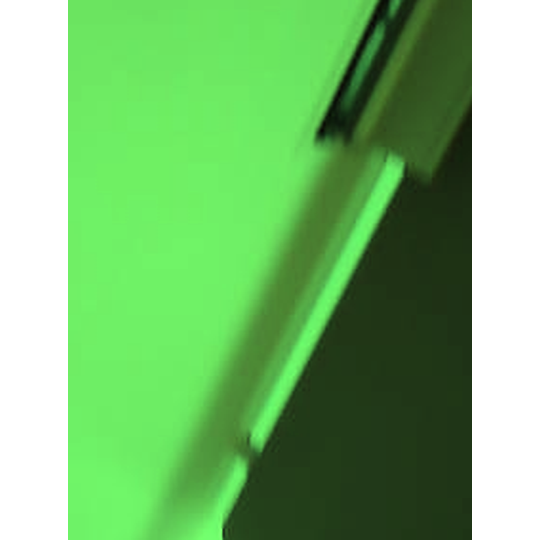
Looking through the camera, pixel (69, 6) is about 0.359 metres away.
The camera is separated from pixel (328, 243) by 0.724 metres.
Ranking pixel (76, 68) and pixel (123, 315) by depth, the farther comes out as pixel (123, 315).
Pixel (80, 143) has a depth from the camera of 0.411 metres.
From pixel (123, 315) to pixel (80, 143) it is 0.147 metres.
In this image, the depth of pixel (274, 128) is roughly 0.552 metres.
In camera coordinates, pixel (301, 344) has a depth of 0.806 metres.
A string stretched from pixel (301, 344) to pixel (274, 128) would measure 0.301 metres.
